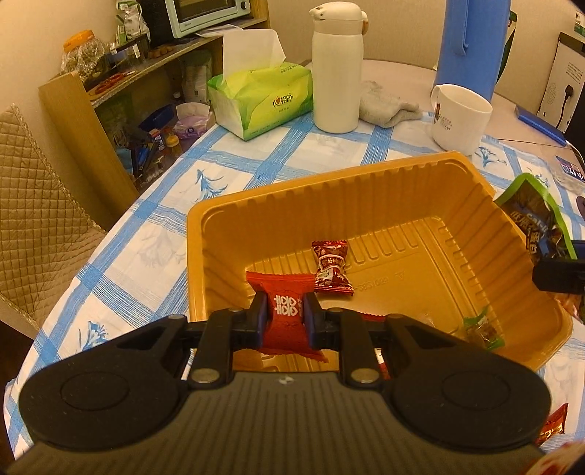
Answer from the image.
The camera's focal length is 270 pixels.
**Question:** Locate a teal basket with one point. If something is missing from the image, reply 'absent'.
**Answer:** absent

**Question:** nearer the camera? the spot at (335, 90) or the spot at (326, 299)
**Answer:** The spot at (326, 299).

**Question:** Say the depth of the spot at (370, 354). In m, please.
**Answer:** 0.071m.

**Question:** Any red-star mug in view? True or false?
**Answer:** False.

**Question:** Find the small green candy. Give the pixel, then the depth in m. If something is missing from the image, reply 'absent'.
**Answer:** (483, 329), 0.175m

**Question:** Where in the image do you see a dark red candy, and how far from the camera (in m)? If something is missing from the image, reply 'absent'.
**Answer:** (331, 267), 0.226m

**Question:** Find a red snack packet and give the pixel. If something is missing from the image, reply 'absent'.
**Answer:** (285, 322)

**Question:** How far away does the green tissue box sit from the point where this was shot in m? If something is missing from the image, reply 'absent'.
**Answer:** 0.344m.

